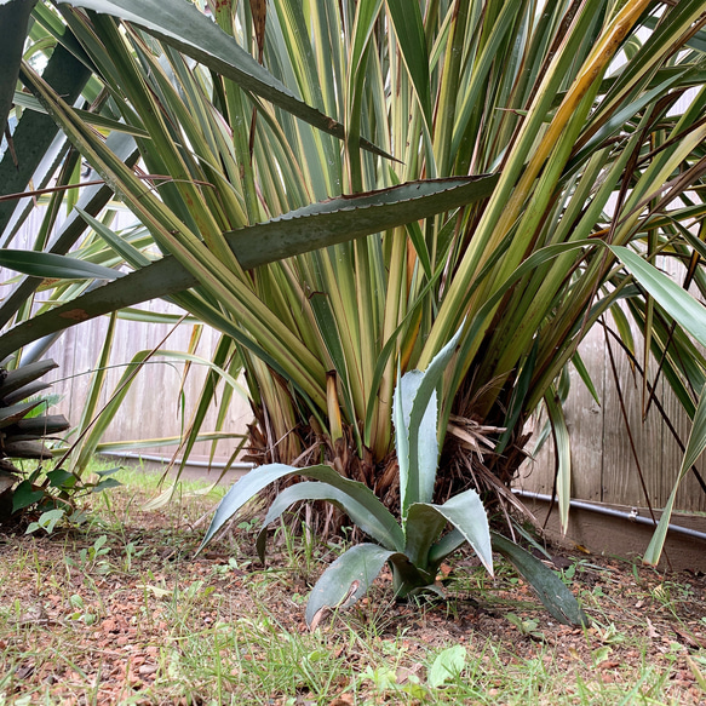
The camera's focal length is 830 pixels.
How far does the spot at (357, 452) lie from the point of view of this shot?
~1.50 m
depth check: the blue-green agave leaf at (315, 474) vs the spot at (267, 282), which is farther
the spot at (267, 282)
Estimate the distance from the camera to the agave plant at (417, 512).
~1.17 m
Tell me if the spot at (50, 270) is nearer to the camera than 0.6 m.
nope
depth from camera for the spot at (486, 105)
~1.57 m
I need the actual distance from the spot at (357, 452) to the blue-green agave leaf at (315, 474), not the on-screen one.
~0.30 m
